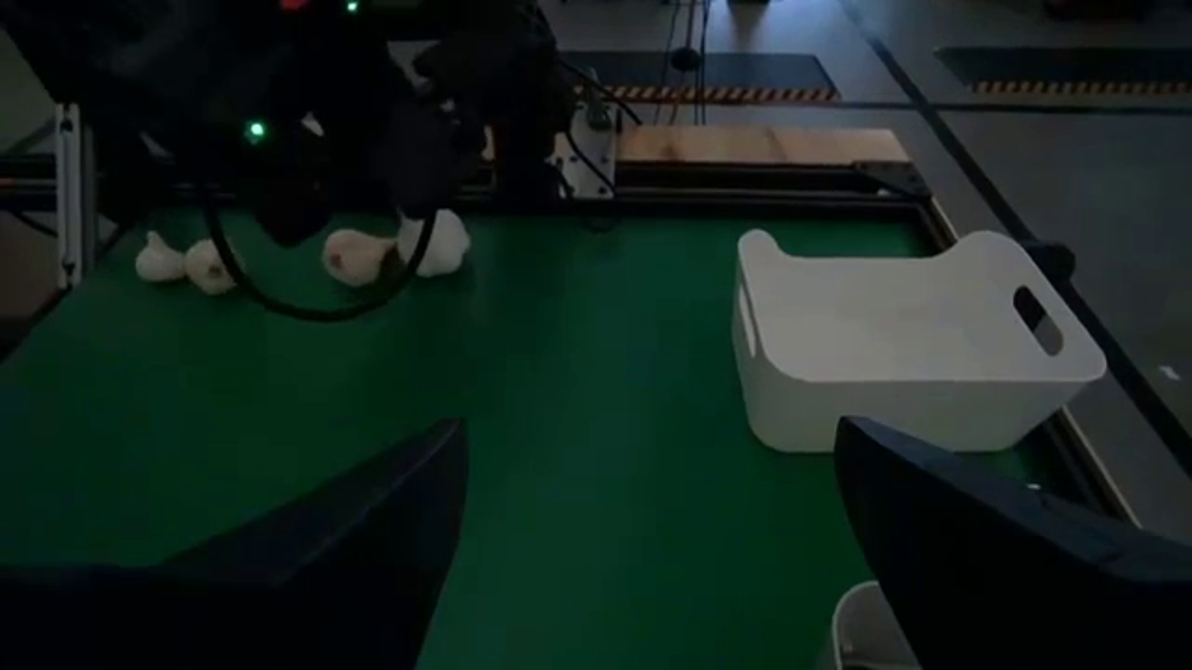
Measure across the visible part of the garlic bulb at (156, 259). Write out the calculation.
Physical size: about 3.7 cm
Endpoints: (141, 252), (185, 273)
Size in pixels = sqrt((185 - 141)^2 + (273 - 252)^2) = 49 px
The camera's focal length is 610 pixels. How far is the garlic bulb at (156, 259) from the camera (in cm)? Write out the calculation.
Distance = focal length * physical size / size in pixels = 610 * 3.7 / 49 = 46.1 cm
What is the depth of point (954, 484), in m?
0.077
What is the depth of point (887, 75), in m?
2.769
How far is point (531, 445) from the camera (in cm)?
39.1
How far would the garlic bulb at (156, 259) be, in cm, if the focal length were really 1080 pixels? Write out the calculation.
Distance = focal length * physical size / size in pixels = 1080 * 3.7 / 49 = 81.6 cm
